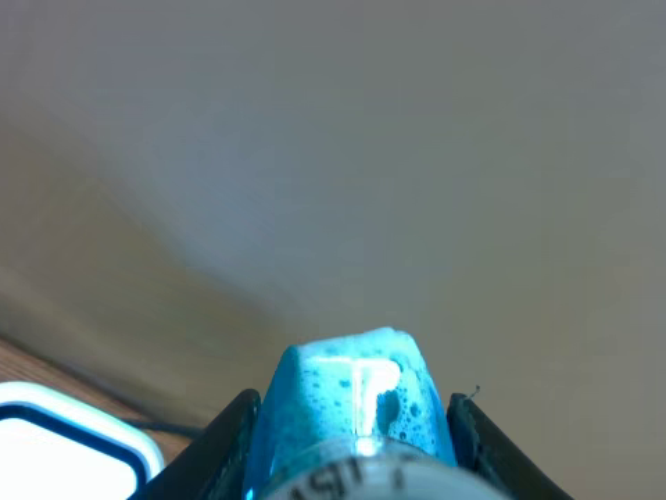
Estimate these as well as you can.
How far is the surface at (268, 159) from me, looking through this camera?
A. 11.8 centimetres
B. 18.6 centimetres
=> B
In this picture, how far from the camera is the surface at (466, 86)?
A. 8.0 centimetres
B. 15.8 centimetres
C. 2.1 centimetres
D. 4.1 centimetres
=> B
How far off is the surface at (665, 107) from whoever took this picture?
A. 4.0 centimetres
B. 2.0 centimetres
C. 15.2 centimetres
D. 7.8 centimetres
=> C
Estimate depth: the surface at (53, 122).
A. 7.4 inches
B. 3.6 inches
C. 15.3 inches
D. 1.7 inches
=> A
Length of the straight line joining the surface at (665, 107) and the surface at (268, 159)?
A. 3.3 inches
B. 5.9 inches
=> B
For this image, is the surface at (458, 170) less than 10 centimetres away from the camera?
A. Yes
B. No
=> B
